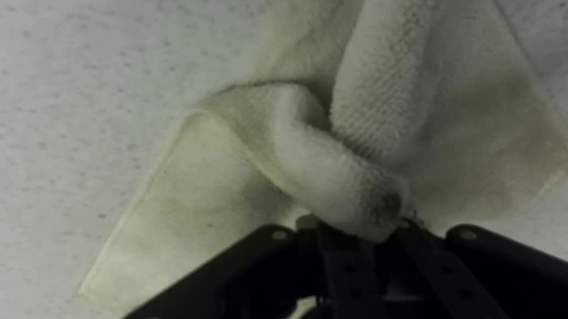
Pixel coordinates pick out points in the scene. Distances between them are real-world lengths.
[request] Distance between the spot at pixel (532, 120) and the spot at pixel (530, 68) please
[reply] 2.7 centimeters
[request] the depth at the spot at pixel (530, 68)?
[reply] 17.1 centimeters
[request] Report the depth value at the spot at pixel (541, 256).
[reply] 11.2 centimeters
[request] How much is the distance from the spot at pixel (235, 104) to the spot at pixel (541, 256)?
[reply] 10.5 centimeters
